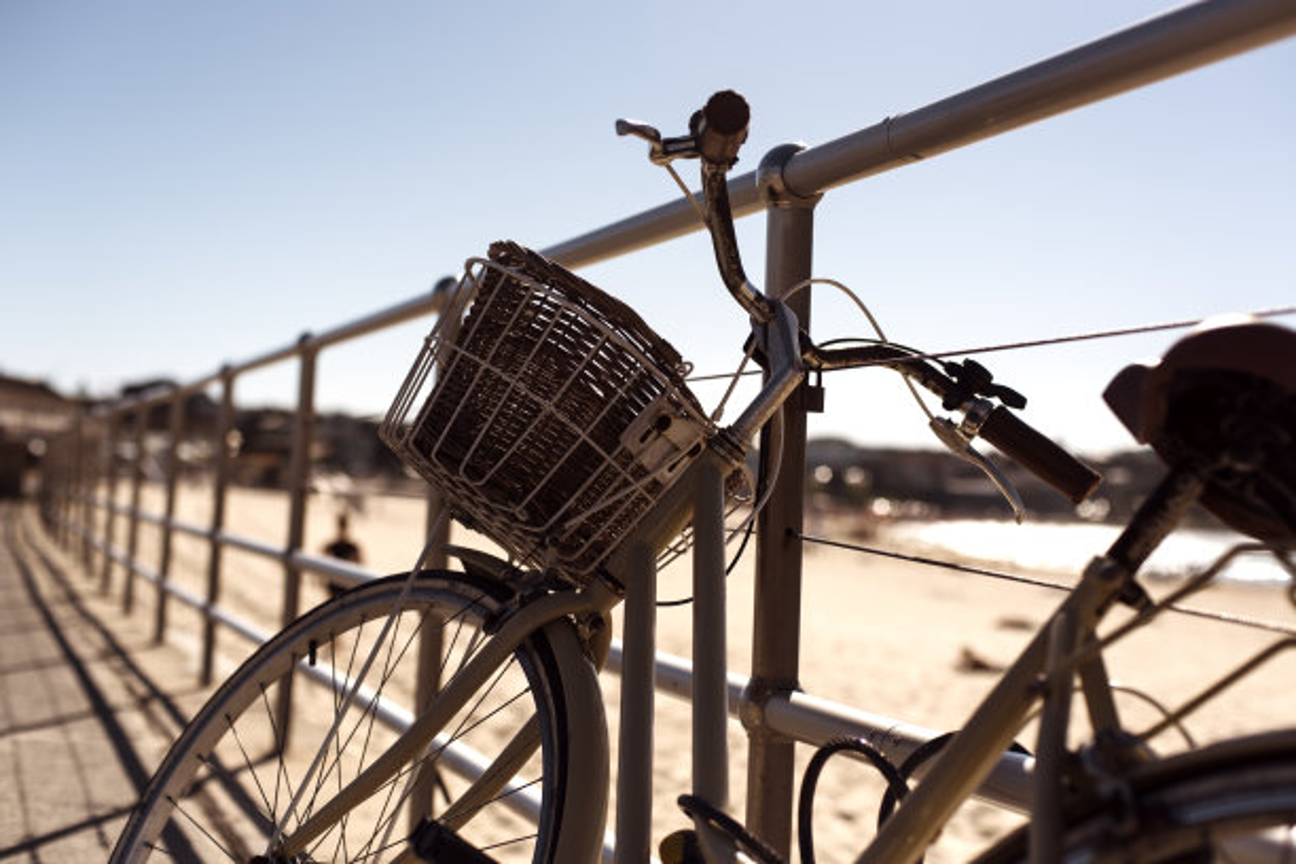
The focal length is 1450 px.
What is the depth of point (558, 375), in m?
1.453
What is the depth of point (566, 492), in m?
1.485
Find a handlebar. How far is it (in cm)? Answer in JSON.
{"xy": [797, 346], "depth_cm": 144.6}
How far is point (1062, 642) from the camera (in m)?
1.117
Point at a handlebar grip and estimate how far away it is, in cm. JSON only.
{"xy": [1040, 456], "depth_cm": 135.4}
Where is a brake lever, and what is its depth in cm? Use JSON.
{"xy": [975, 456], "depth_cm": 141.9}
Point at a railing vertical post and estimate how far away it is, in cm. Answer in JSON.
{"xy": [778, 528], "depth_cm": 165.7}
